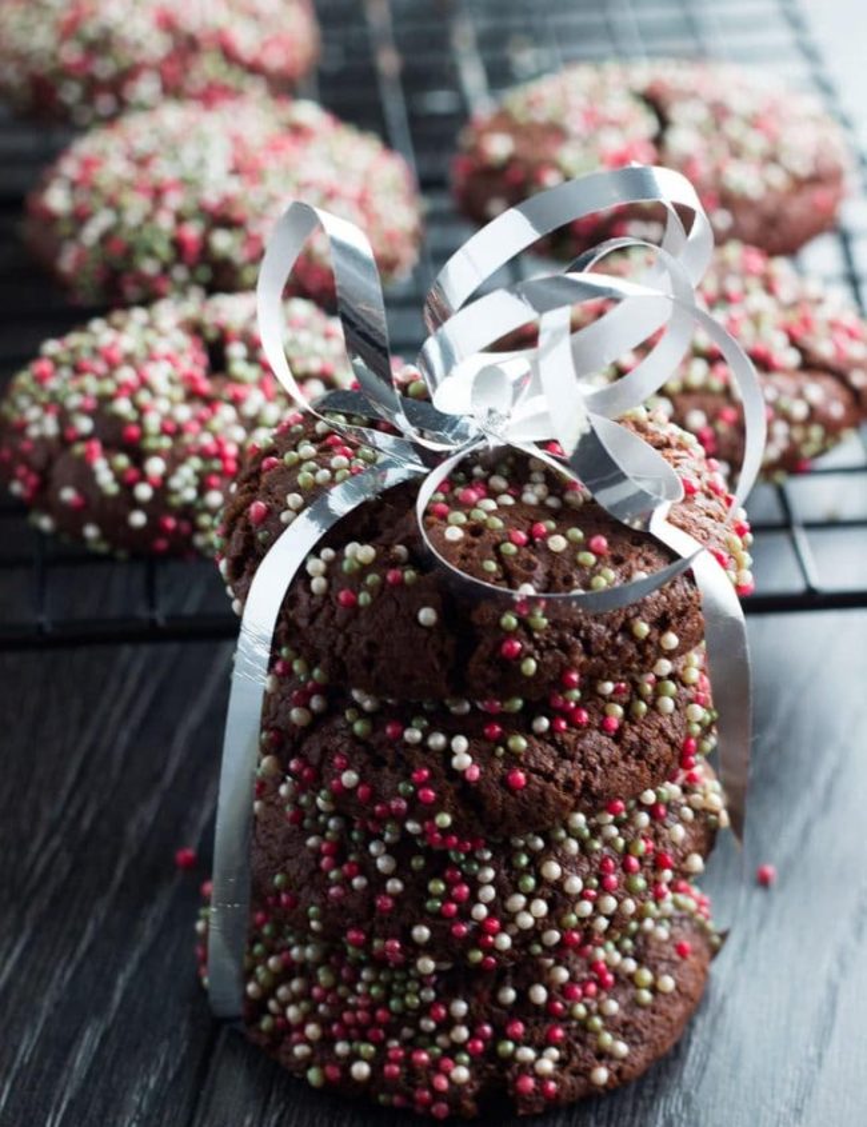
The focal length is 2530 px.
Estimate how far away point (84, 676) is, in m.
0.41
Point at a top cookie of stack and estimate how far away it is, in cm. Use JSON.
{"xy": [487, 539], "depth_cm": 29.4}
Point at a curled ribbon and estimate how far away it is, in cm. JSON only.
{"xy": [495, 419], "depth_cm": 29.9}
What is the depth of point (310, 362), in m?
0.41
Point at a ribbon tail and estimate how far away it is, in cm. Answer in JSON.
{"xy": [248, 723], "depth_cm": 30.5}
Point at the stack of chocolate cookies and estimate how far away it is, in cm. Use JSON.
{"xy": [479, 780], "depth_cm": 29.8}
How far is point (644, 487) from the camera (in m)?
0.29
